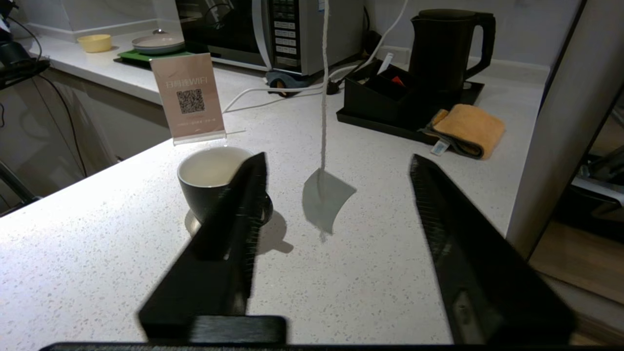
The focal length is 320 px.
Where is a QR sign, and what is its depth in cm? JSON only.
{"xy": [189, 96], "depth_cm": 57.5}
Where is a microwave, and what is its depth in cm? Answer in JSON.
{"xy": [259, 34], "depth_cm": 80.4}
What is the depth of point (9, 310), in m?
0.327
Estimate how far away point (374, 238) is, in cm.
40.7
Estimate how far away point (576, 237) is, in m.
1.486
